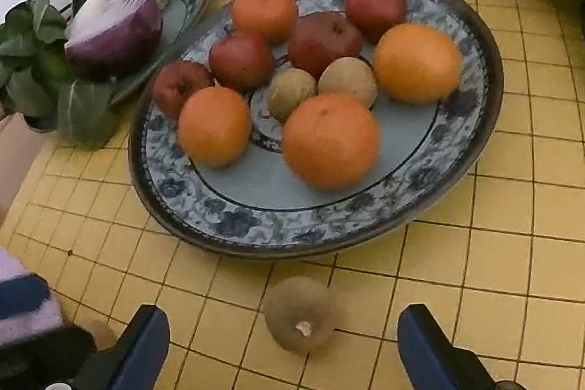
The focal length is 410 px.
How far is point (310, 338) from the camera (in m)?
0.120
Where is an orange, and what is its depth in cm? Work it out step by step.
Position in the image: (329, 144)
Edges: (297, 174), (365, 106)
Apparent size = √((365 - 297)² + (174 - 106)²) = 96 px
Actual size ≈ 3.3 cm
Distance = focal length × actual size / apparent size = 410 × 3.3 / 96 = 14.1 cm
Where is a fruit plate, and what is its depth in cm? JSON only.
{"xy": [251, 209], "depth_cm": 16.2}
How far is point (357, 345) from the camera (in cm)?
13.0
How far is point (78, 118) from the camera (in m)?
0.215
